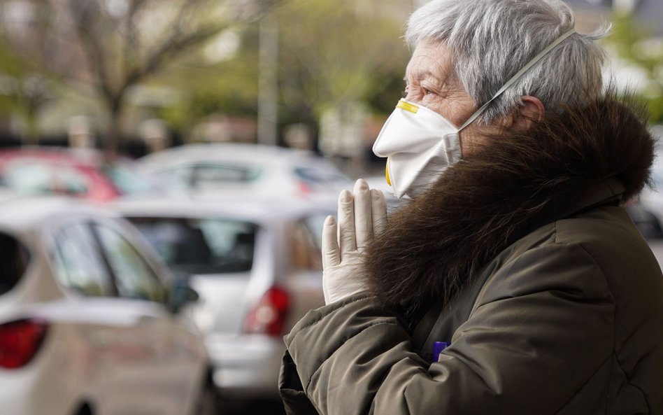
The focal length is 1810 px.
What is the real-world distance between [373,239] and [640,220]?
34.2 meters

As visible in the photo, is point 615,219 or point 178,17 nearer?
point 615,219

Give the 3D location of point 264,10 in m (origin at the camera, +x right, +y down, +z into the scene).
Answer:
(-1.09, -3.18, 29.25)

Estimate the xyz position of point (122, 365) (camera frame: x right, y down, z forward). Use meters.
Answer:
(-0.99, 0.75, 8.55)

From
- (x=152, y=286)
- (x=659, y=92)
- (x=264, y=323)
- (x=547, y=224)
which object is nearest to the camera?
(x=547, y=224)

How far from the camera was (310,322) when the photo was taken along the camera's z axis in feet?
11.9

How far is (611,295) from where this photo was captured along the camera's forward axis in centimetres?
305

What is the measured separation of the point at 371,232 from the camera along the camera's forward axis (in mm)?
3752

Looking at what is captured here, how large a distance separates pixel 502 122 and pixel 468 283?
42cm

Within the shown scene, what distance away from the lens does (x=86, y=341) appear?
7.91 metres

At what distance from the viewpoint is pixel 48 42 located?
39.3 metres

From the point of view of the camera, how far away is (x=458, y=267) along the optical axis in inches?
134

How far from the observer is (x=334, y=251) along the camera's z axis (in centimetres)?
382

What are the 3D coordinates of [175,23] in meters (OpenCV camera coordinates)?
(-2.56, -3.01, 29.58)

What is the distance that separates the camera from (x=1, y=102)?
51.8m

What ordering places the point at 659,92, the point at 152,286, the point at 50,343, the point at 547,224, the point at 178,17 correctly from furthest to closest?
the point at 659,92, the point at 178,17, the point at 152,286, the point at 50,343, the point at 547,224

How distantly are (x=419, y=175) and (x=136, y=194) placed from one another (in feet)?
72.8

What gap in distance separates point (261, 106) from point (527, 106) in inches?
2975

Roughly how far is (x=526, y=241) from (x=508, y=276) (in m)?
0.15

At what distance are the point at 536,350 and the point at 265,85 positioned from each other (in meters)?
72.4

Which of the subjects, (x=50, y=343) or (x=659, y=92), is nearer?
(x=50, y=343)

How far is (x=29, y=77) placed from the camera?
4737cm
